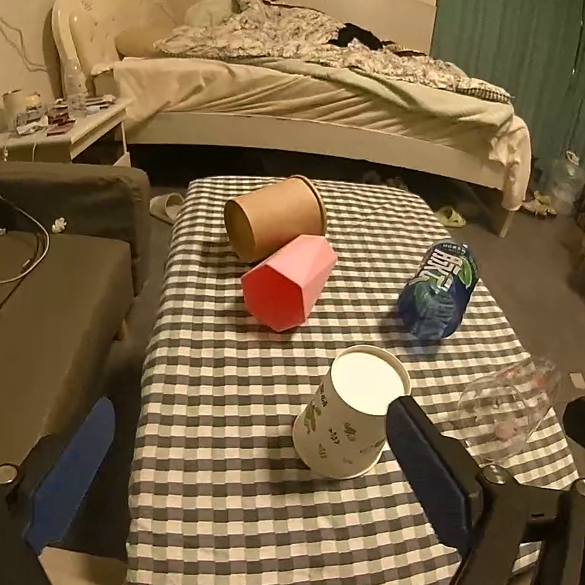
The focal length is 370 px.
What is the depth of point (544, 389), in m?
0.286
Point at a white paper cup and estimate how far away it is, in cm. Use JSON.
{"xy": [340, 432], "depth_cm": 21.0}
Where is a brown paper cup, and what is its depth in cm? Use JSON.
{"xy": [263, 219], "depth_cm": 36.4}
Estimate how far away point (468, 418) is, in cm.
27.1
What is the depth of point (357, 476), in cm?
23.7
